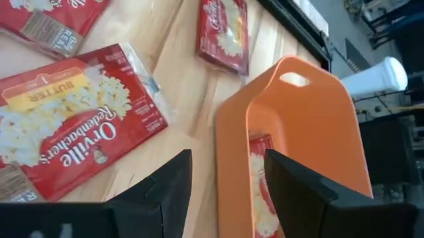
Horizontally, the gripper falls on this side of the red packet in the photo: right
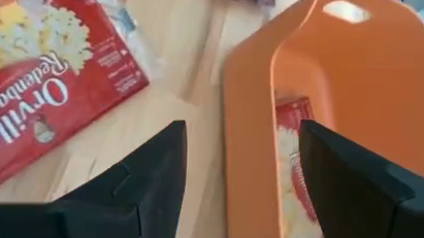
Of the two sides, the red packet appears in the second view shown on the left.
